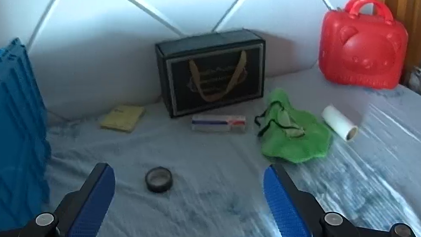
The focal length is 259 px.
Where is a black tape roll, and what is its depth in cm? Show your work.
Position in the image: (158, 179)
Endpoints: (145, 183), (172, 176)
Size in the image = sqrt((172 - 145)^2 + (183 - 176)^2) = 28 px
True size: about 5.5 cm
Distance from the camera = focal length * true size / size in the image = 259 * 5.5 / 28 = 50.9 cm
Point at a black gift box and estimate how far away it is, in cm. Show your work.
Position in the image: (211, 77)
Endpoints: (160, 81), (264, 61)
Size in the image = sqrt((264 - 160)^2 + (81 - 61)^2) = 106 px
True size: about 28.6 cm
Distance from the camera = focal length * true size / size in the image = 259 * 28.6 / 106 = 69.9 cm
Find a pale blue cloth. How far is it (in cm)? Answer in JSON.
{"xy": [383, 189], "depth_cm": 40.2}
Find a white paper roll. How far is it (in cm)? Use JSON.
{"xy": [339, 122], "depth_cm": 55.5}
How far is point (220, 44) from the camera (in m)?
0.641
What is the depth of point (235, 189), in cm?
47.4
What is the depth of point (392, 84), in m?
0.664
